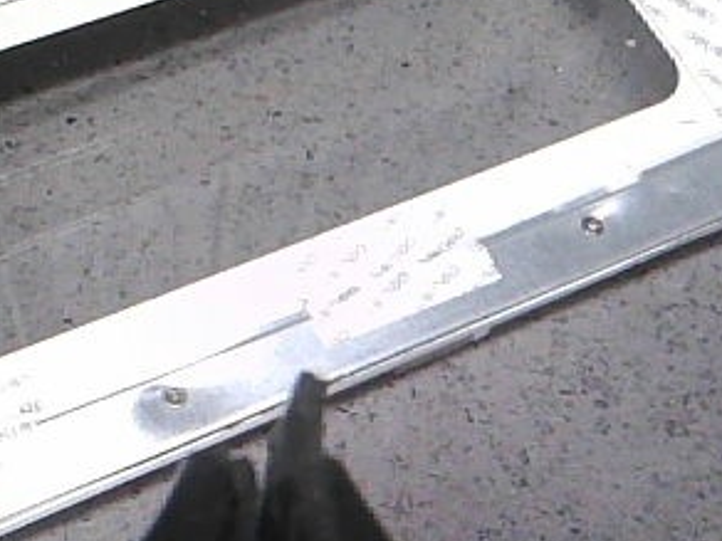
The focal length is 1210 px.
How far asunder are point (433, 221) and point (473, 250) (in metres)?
0.01

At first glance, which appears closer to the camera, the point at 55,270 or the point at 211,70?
the point at 55,270

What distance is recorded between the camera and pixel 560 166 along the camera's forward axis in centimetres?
33.5

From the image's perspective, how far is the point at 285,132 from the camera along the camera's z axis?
14.68 inches

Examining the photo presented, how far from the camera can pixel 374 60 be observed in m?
0.39

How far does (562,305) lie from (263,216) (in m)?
0.09

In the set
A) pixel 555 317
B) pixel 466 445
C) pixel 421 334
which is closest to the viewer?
pixel 421 334

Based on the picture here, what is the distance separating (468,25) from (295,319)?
143 millimetres

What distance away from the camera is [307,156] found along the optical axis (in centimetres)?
37.0

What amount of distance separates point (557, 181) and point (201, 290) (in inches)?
3.99

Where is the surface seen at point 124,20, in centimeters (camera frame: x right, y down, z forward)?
(-7.6, -8.1, 38.8)

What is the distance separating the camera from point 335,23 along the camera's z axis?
1.297 feet

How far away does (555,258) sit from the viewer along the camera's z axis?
1.049 feet

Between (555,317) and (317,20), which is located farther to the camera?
(317,20)

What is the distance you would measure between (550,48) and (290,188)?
0.10m

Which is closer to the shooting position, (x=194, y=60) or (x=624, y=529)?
(x=624, y=529)

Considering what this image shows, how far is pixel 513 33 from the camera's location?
39.9 centimetres

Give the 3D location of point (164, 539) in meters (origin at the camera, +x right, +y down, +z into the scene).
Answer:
(-0.016, 0.023, 0.101)

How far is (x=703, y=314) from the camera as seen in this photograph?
0.35m

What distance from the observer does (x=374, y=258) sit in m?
0.32

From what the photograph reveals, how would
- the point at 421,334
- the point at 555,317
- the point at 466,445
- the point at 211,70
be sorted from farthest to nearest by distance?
the point at 211,70
the point at 555,317
the point at 466,445
the point at 421,334

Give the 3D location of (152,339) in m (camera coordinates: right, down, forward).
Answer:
(-0.052, 0.017, 0.297)

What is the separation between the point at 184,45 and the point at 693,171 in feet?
0.53
